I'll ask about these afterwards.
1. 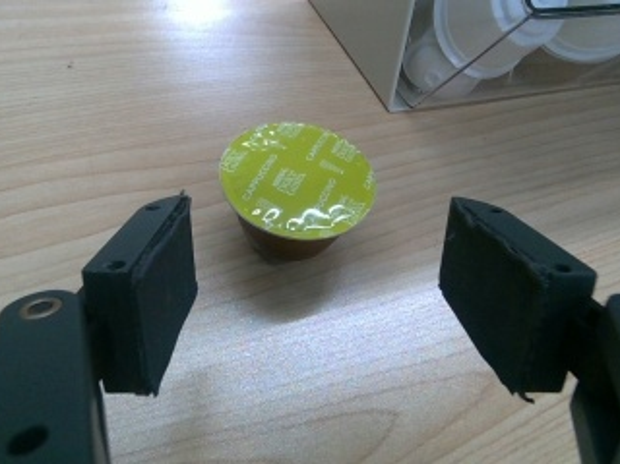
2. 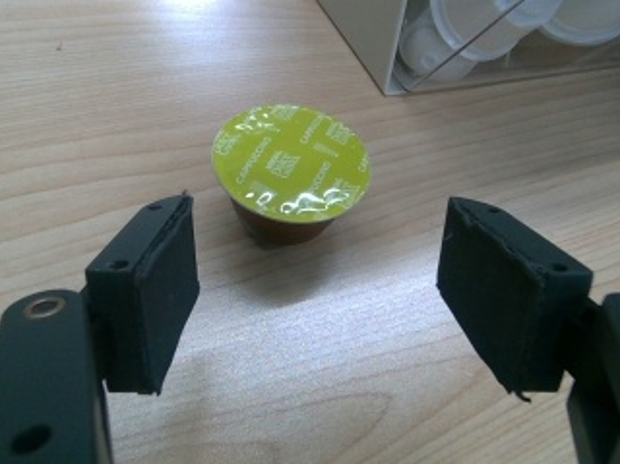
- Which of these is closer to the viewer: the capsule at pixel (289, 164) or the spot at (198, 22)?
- The capsule at pixel (289, 164)
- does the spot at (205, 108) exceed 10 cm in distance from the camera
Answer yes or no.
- Yes
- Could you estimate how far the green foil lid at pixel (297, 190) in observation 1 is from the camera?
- Approx. 13.7 cm
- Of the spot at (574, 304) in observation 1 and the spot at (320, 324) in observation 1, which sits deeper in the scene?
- The spot at (320, 324) in observation 1
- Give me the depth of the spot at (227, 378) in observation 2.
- Approx. 13.1 cm
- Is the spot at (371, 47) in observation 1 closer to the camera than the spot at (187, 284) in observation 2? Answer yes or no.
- No
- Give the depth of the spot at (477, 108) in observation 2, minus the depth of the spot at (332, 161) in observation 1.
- 8.5 cm
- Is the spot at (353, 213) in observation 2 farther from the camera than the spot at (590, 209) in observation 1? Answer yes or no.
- No
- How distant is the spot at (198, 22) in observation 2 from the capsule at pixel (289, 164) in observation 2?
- Approx. 15.1 cm
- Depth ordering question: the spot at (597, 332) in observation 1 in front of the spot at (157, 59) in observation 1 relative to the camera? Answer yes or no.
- Yes
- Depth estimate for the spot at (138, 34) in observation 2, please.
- Approx. 22.2 cm
